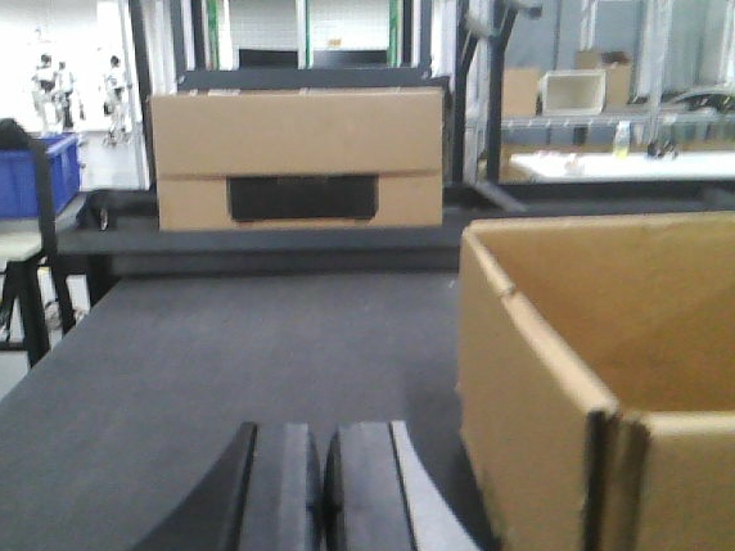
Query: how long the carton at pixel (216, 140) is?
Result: 46.2 cm
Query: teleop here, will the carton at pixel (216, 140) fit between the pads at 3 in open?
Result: no
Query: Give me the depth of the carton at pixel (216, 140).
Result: 101.3 cm
